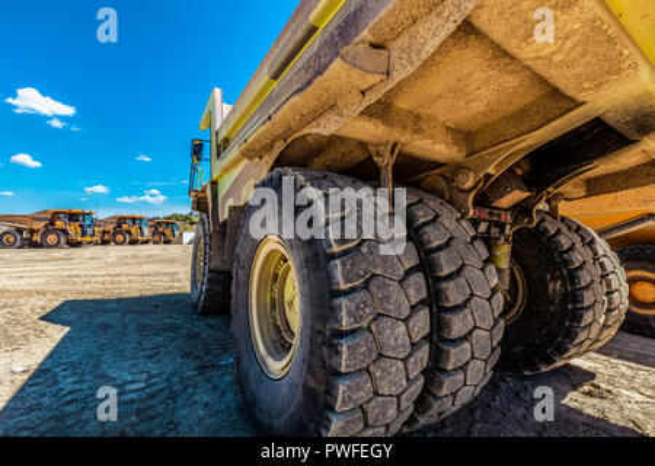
The z-distance from the camera to the large rubber tire @ 336,329 is 226 cm.
